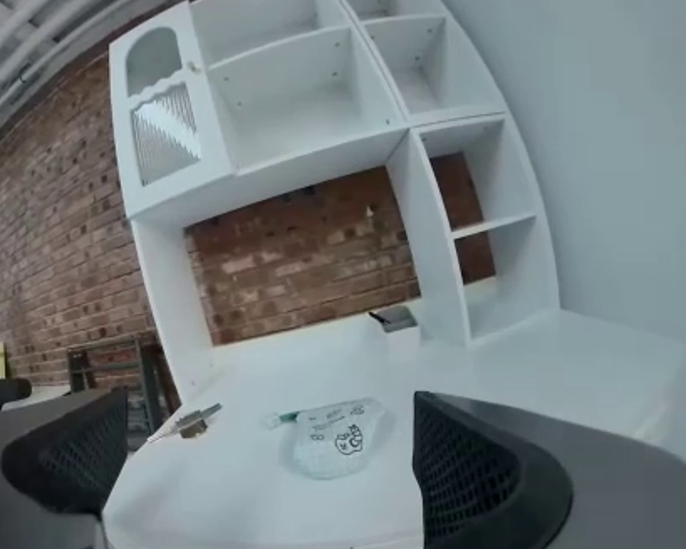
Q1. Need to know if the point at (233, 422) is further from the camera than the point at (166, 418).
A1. no

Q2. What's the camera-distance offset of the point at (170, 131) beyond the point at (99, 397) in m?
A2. 0.422 m

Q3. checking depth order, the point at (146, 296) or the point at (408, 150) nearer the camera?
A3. the point at (408, 150)

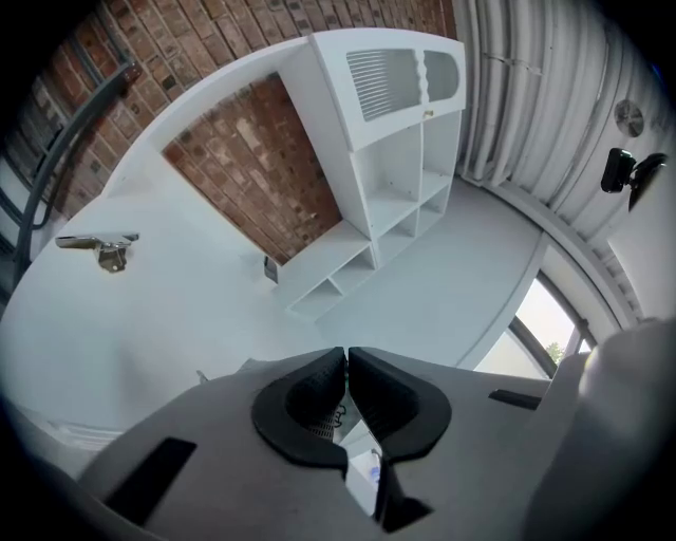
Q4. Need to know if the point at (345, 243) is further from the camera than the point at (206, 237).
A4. yes

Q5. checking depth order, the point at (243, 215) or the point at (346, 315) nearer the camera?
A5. the point at (243, 215)

